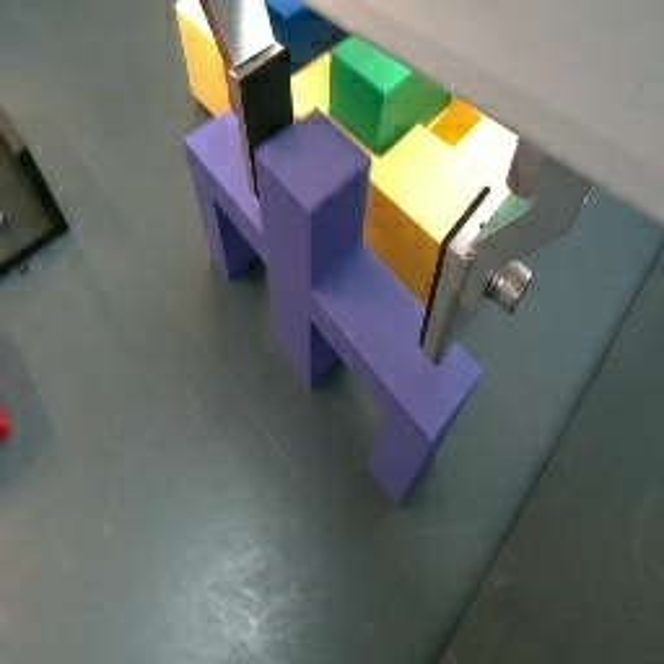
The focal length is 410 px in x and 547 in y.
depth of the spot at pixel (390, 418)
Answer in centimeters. 15.5
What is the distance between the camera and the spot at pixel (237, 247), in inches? 9.2
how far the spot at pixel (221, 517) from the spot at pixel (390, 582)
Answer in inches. 3.2
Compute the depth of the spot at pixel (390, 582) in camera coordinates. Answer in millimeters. 180
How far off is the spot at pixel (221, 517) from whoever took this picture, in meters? 0.189
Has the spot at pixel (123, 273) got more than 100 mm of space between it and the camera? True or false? True.
